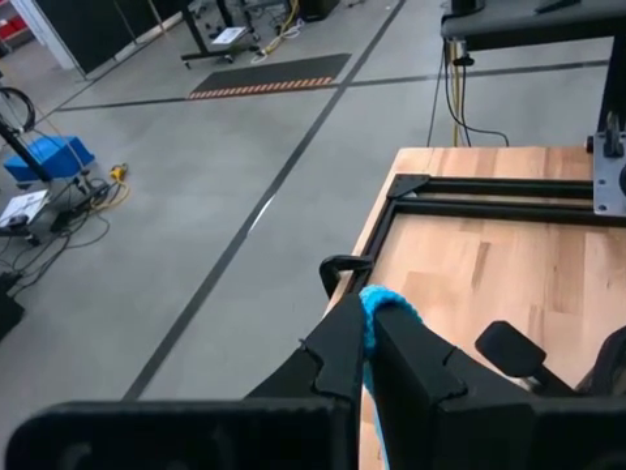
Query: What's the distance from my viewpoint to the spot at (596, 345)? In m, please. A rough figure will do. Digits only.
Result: 0.4
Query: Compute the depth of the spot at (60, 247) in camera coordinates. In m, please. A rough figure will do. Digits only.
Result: 2.8
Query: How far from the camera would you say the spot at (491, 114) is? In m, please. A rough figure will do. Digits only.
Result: 2.4
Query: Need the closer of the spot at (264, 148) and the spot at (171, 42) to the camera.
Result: spot at (264, 148)
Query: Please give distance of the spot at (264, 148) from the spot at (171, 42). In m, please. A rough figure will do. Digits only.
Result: 3.5
